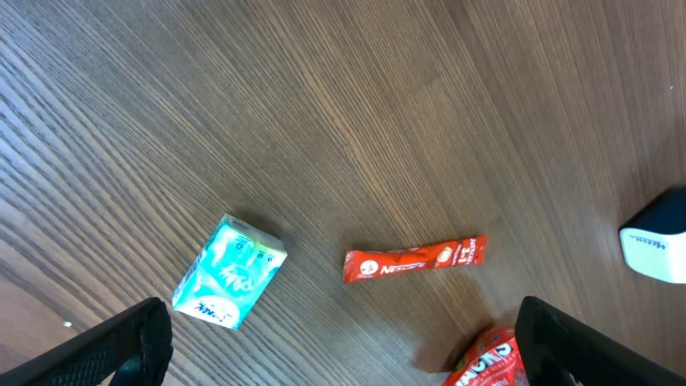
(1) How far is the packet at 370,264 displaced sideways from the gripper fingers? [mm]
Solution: 23 millimeters right.
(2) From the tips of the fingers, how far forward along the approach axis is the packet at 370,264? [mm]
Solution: 172 millimeters.
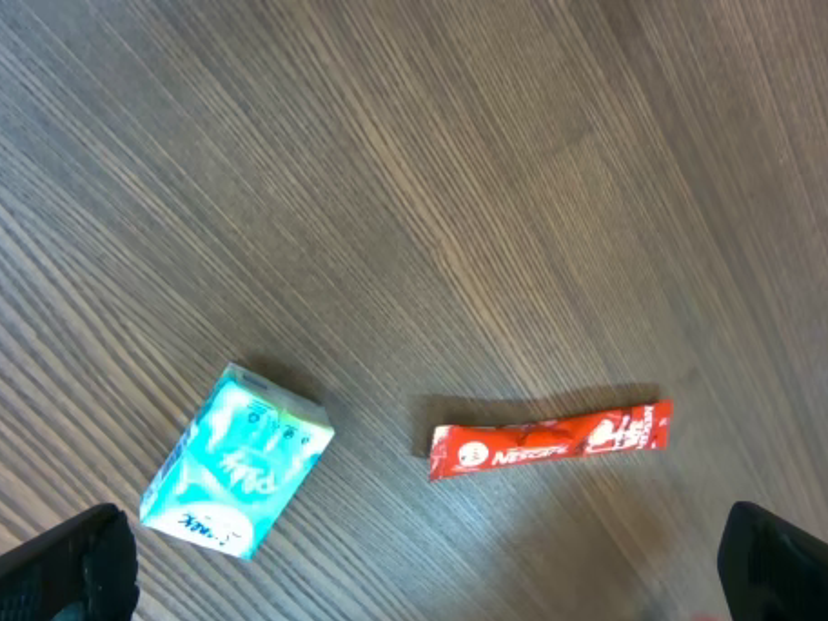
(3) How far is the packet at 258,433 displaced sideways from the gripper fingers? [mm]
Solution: 70 millimeters left.
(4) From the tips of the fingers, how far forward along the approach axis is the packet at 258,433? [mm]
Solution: 129 millimeters.
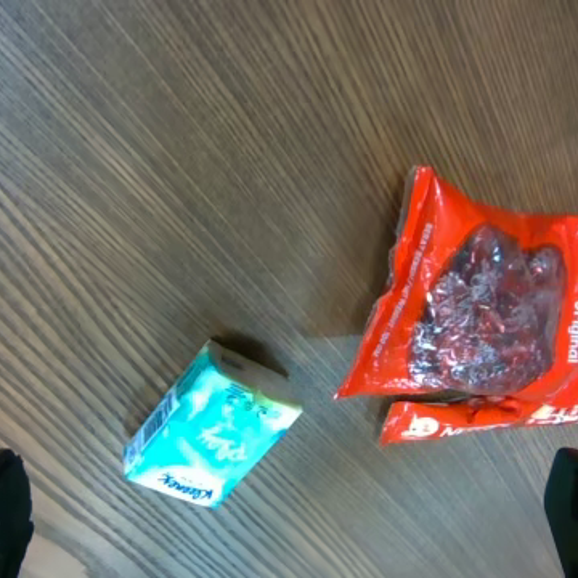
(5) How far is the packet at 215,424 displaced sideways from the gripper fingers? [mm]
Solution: 31 millimeters left.
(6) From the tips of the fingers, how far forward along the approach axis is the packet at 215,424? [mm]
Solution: 111 millimeters.
